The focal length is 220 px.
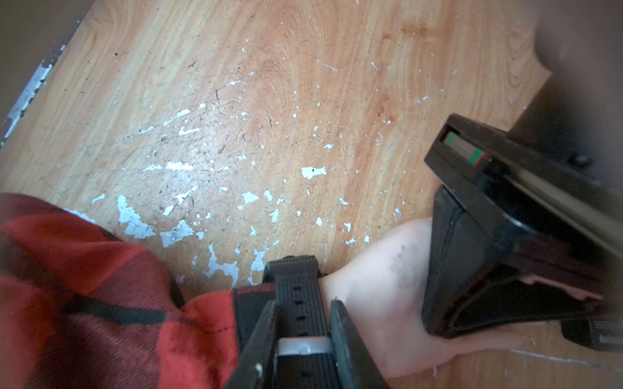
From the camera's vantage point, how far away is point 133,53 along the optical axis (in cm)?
18.7

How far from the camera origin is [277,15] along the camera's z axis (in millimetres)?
202

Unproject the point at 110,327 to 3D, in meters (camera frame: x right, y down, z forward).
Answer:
(-0.083, 0.055, 0.093)

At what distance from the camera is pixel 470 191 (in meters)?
0.085

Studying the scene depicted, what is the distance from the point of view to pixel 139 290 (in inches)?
4.05

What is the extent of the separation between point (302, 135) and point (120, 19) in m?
0.188

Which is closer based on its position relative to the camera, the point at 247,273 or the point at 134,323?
the point at 134,323

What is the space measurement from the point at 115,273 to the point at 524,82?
0.341 metres

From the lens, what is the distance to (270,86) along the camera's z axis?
189 millimetres

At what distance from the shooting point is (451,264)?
9.4cm

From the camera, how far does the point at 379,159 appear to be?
18.2cm

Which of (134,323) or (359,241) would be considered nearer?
(134,323)

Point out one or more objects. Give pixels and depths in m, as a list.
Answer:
- black wristwatch [299, 290]: 0.097 m

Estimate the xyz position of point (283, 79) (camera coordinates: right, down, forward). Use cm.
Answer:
(-1.9, -9.0, 19.1)

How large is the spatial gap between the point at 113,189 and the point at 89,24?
142 mm

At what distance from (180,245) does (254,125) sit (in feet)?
0.338

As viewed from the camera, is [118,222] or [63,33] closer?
[118,222]

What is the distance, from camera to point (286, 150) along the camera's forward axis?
7.04 inches
